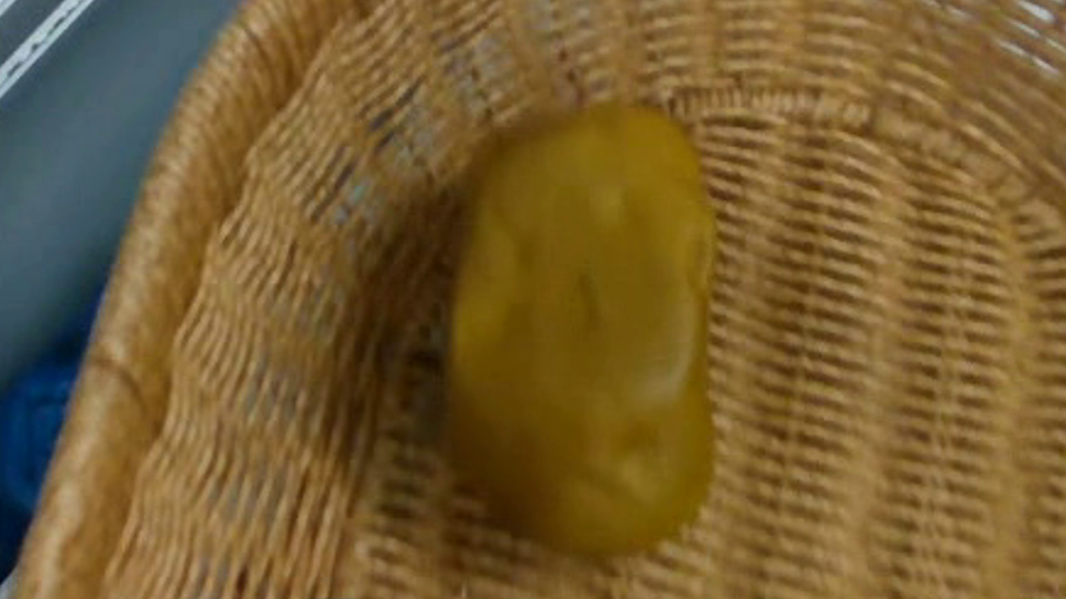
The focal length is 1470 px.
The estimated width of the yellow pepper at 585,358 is 5 centimeters.
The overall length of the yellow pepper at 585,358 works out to 9 centimeters.
